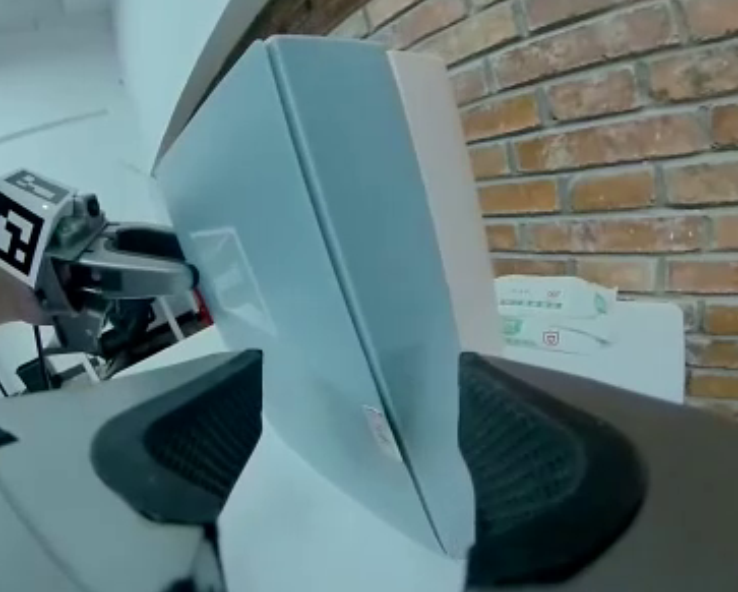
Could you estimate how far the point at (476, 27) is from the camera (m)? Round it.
0.30
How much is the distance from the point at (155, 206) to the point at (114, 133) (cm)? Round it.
77
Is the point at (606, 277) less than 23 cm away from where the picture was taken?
No.
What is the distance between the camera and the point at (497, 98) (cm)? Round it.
34
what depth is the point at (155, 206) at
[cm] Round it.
237
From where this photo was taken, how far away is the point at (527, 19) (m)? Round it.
0.25
